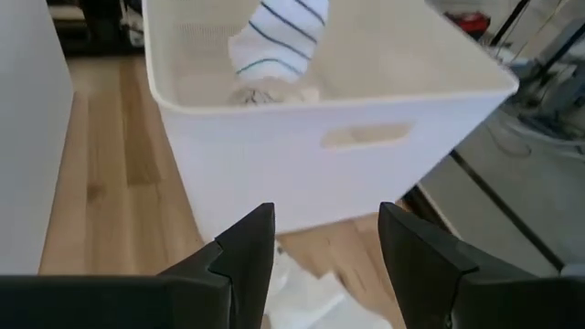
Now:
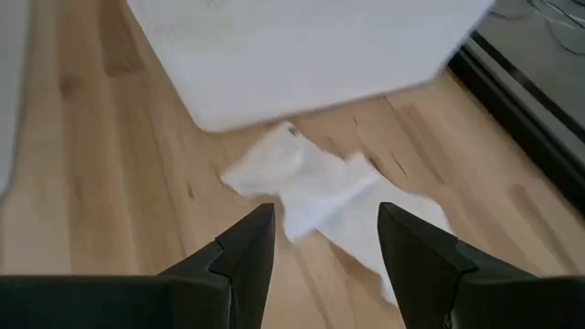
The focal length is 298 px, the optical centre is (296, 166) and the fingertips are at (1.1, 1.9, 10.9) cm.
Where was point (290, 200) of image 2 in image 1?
[277, 317]
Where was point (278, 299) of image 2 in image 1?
out of view
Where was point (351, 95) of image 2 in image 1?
[327, 218]
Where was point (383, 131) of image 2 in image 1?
[350, 251]
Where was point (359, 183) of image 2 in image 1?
[330, 301]
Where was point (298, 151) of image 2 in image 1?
[283, 270]
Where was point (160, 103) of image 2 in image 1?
[171, 213]
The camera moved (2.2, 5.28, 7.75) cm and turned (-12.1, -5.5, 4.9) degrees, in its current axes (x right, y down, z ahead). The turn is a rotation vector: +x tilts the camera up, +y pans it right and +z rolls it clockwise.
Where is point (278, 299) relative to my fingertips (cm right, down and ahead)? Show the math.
In image 1: out of view, so can't triangulate
Depth by eye ≈ 20.9 cm
Right of the camera = (x − centre x) × depth / focal length = (278 − 296) × 20.9 / 298 = -1.3 cm
Down from the camera = (y − centre y) × depth / focal length = (299 − 166) × 20.9 / 298 = 9.3 cm
From the fingertips = (right, down, depth) − fingertips = (-1.3, 9.3, 20.9) − (1.1, 1.9, 10.9) = (-2.4, 7.4, 10.0) cm
Is that point where the fingertips would close? no
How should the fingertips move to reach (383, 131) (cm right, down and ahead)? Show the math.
In image 1: (350, 251)
Lens distortion: small
Corrected for the turn = (350, 251) rotated by (12.1, 5.5, -4.9) degrees = (382, 181)
Disparity in y = 181 − 131 = 50 px
Pixels from centre = 181 − 166 = 15 px
Depth = (focal length × move down − pixels from centre × move ahead) / disparity = (298 × 5.28 − 15 × 7.75) / 50 = (1573.44 − 116.25) / 50 = 1457.19 / 50 = 29.1 cm
Right of the camera = (x − centre x) × depth / focal length = (383 − 296) × 29.1 / 298 = 8.5 cm
Down from the camera = (y − centre y) × depth / focal length = (131 − 166) × 29.1 / 298 = -3.4 cm
From the fingertips = (right, down, depth) − fingertips = (8.5, -3.4, 29.1) − (1.1, 1.9, 10.9) = (7.4, -5.3, 18.2) cm
Is that point where the fingertips would close? no
